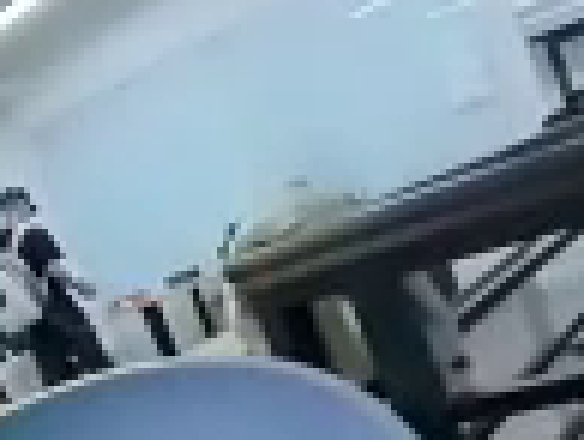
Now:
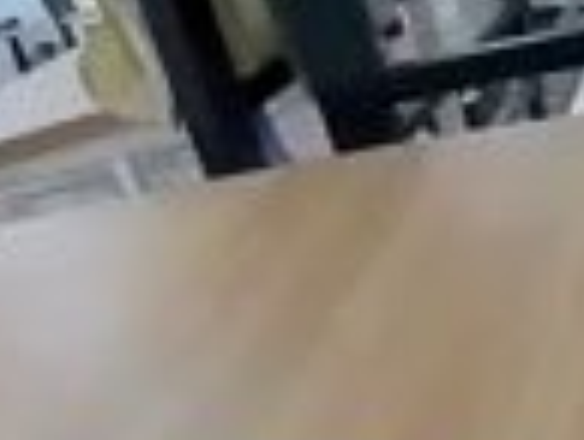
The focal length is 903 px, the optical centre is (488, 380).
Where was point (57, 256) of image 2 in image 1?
out of view
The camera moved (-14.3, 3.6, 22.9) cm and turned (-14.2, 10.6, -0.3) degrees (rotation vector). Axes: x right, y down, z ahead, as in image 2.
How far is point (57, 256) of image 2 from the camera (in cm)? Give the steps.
Same point in image 1: out of view, so can't triangulate
Depth by eye ≈ 64.8 cm
